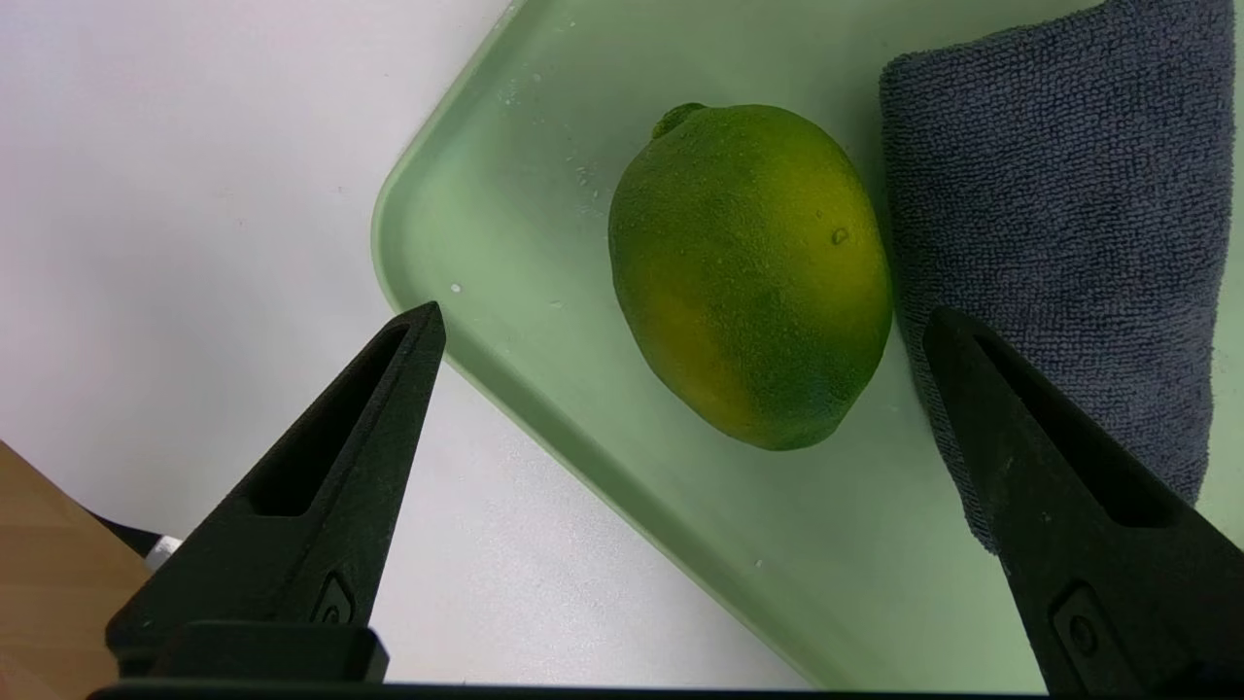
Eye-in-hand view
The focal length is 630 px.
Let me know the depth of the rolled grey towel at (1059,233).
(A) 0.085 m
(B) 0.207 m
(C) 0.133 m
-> C
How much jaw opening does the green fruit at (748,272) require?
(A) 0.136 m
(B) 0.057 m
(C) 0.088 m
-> B
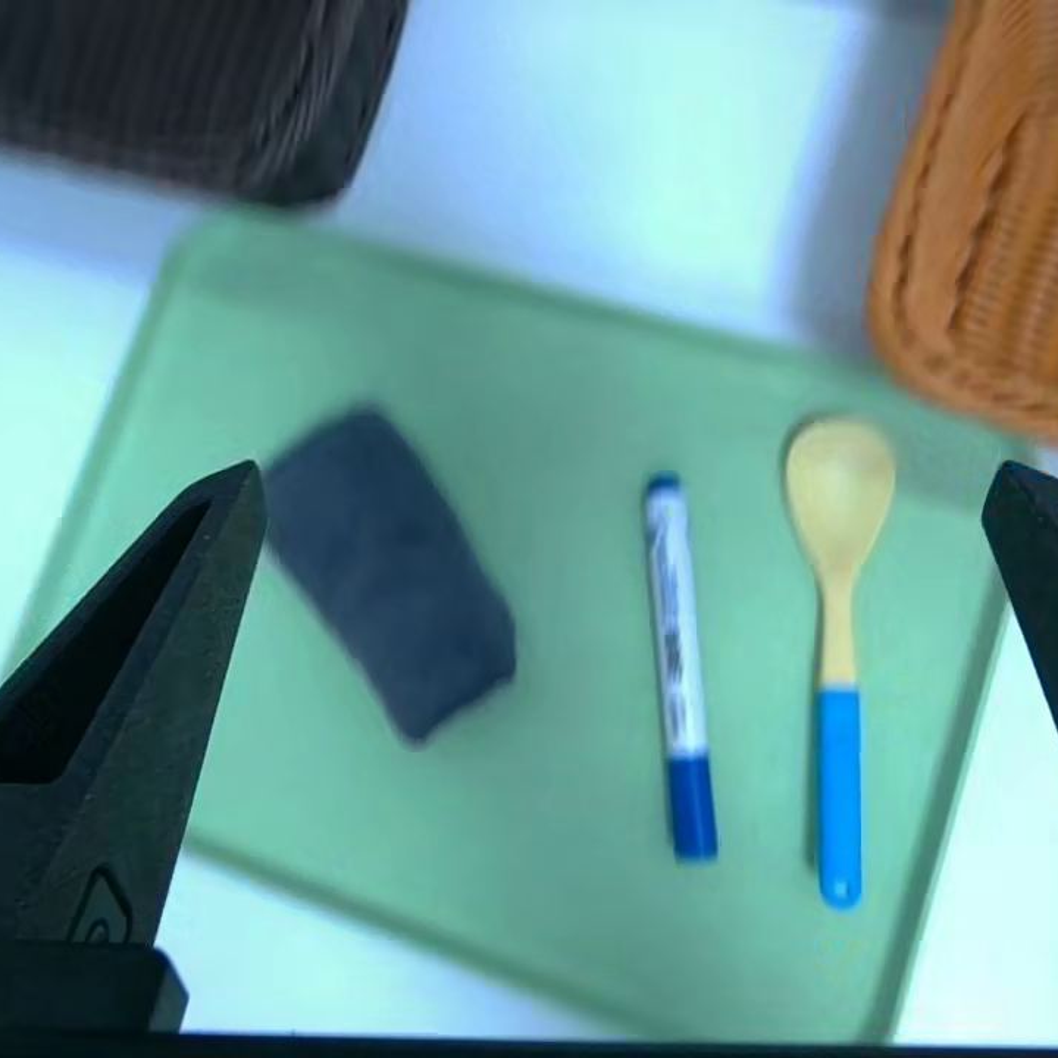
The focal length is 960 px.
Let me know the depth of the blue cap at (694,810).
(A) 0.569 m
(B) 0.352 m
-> B
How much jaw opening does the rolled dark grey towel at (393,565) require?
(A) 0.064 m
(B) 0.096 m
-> A
